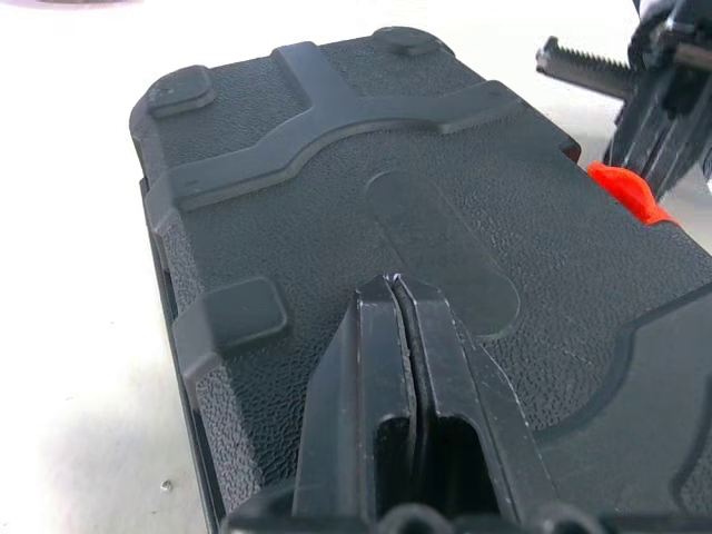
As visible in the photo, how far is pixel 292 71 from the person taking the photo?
173mm

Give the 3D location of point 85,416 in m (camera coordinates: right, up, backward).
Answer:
(-0.087, -0.048, -0.141)

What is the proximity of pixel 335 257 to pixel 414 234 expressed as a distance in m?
0.024

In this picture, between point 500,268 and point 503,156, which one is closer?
point 500,268

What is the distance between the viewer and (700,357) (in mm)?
102

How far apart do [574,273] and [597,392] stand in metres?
0.033

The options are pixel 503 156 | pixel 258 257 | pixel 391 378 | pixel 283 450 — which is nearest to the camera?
pixel 391 378

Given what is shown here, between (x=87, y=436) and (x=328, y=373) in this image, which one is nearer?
(x=328, y=373)

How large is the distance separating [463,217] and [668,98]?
0.093 m

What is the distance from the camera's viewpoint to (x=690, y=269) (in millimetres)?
119

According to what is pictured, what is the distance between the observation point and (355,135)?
147 mm

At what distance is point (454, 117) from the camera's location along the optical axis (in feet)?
0.501

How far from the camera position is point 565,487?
0.277 feet

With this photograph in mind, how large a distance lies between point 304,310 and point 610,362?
0.074 m

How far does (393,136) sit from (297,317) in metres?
0.076

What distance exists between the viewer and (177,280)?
12.5cm

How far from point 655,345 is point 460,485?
74mm

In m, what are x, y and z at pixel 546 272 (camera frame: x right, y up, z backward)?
(0.052, -0.001, -0.118)

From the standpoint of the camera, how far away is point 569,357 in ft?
0.342

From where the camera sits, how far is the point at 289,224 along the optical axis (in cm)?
12.4

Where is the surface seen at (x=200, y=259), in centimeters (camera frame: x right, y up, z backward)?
(-4.2, 0.3, -12.0)

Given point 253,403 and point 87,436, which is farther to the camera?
point 87,436

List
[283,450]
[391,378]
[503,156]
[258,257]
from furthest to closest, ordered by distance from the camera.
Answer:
[503,156]
[258,257]
[283,450]
[391,378]
